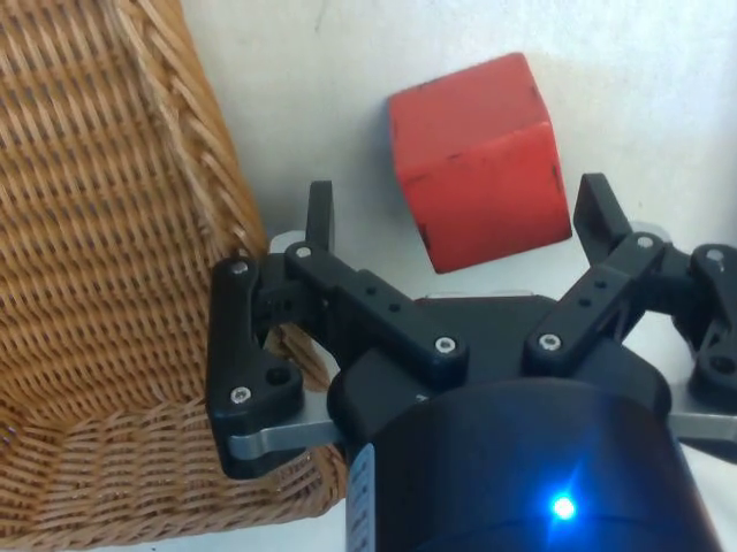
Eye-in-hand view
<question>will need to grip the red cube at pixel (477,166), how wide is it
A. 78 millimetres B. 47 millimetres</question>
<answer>B. 47 millimetres</answer>
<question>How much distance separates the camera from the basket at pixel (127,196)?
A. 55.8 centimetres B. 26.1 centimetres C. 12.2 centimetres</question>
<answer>B. 26.1 centimetres</answer>
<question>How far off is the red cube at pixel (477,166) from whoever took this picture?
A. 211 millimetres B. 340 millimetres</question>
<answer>A. 211 millimetres</answer>
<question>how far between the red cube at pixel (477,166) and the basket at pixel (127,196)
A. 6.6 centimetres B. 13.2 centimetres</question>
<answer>B. 13.2 centimetres</answer>
